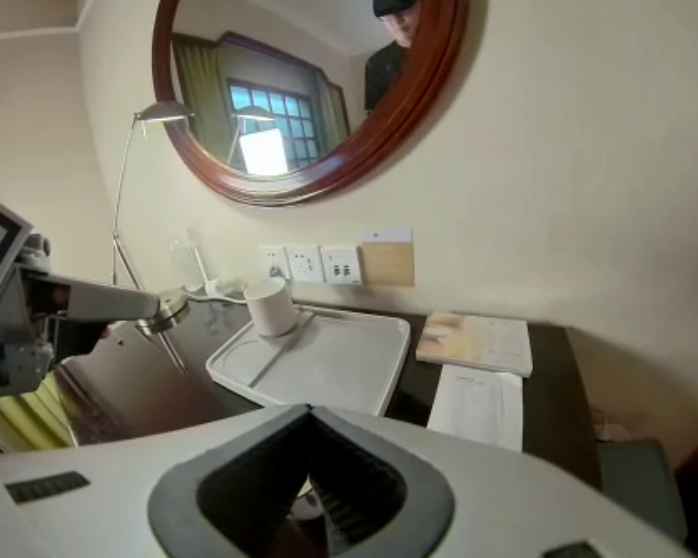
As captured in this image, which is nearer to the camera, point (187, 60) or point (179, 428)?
point (179, 428)

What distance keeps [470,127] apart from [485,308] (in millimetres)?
311

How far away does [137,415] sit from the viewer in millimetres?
318

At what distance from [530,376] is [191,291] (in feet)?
3.02

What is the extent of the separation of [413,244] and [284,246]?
0.979 feet

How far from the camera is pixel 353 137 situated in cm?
39.6

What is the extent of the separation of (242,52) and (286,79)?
137 millimetres

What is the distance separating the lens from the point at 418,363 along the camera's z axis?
38.9 centimetres

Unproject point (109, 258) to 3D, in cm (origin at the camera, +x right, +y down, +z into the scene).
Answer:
(-120.7, -10.5, 93.2)

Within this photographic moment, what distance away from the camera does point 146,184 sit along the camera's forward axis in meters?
0.73

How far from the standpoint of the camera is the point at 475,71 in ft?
0.96

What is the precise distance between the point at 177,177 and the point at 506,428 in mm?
964

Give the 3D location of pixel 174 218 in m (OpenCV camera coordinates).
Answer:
(-0.606, -0.216, 0.735)

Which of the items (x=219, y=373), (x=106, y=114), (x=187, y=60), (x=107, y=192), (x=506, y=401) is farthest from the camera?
(x=107, y=192)

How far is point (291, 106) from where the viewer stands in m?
0.41

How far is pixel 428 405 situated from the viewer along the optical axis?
1.047 ft

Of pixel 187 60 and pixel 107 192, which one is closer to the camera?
pixel 187 60

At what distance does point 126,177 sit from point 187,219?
0.49 meters

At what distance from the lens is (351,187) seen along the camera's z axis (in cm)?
45.9

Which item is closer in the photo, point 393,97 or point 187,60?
point 393,97

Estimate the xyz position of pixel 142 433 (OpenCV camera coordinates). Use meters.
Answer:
(-0.324, 0.256, 0.286)

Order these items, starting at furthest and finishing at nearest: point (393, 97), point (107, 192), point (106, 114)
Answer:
point (107, 192), point (106, 114), point (393, 97)

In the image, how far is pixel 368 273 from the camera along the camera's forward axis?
0.53 m
